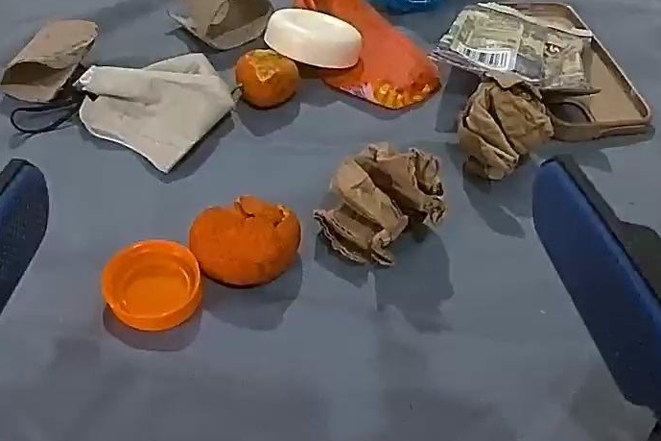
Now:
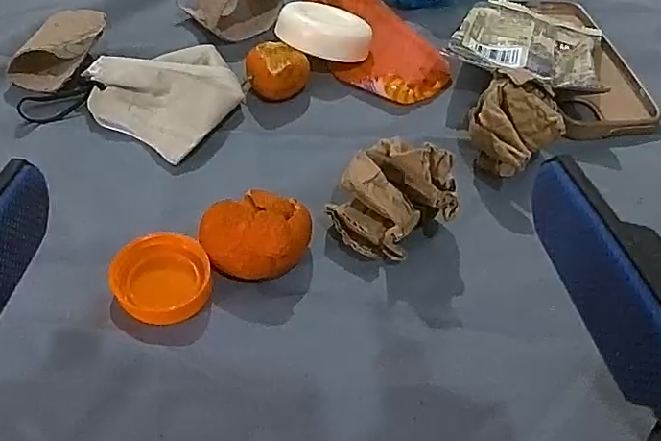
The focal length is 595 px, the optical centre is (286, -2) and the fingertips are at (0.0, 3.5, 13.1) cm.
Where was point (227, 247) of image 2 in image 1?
[217, 253]
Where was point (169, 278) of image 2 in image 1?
[160, 284]
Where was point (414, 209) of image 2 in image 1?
[402, 214]
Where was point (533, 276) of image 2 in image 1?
[529, 277]
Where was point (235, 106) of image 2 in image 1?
[225, 113]
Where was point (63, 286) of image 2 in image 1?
[57, 293]
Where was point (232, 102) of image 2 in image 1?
[222, 110]
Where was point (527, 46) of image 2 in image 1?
[516, 49]
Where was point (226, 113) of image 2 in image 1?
[217, 121]
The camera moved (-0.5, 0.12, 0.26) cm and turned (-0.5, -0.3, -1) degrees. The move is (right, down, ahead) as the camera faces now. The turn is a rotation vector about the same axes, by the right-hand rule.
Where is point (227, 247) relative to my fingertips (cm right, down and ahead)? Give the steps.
Same point in image 1: (217, 253)
Lens distortion: too large to triangulate
Depth by eye ≈ 21.5 cm
Right of the camera ≈ -2.3 cm
Down from the camera ≈ 9.6 cm
From the fingertips = (right, down, depth) - fingertips = (-2.3, 9.6, 21.5) - (0.0, 3.5, 13.1) = (-2.3, 6.1, 8.4) cm
Between the fingers? no
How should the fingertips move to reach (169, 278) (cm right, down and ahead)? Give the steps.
Same point in image 1: (160, 284)
Lens distortion: too large to triangulate
Depth by eye ≈ 21.6 cm
Right of the camera ≈ -4.7 cm
Down from the camera ≈ 11.2 cm
From the fingertips = (right, down, depth) - fingertips = (-4.7, 11.2, 21.6) - (0.0, 3.5, 13.1) = (-4.7, 7.7, 8.5) cm
Between the fingers? no
